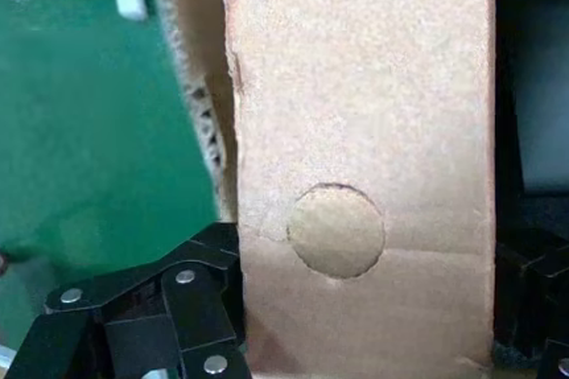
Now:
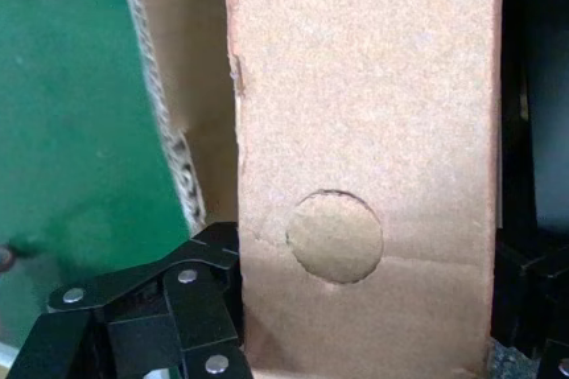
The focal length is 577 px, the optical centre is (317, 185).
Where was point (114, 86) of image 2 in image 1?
[97, 86]
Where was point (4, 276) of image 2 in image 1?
out of view
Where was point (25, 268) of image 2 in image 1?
[19, 273]
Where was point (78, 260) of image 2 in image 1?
[72, 263]
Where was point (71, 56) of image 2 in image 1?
[53, 58]
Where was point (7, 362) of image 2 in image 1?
[5, 363]
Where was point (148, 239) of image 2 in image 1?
[139, 237]
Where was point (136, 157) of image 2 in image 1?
[123, 156]
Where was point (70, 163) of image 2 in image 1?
[58, 165]
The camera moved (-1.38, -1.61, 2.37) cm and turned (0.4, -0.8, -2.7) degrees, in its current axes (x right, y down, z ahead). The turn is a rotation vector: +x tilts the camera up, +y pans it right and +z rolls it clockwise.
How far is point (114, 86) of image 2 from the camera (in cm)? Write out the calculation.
Match in image 1: (97, 86)
Lens distortion: small
Without the rotation = (97, 86) rotated by (-0.4, 0.8, 2.7) degrees = (111, 81)
Disparity in y = 81 - 86 = -5 px, too small to triangulate
Estimated depth ≈ 125.9 cm
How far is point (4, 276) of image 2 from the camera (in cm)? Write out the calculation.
Match in image 1: out of view, so can't triangulate
Estimated depth ≈ 182.1 cm
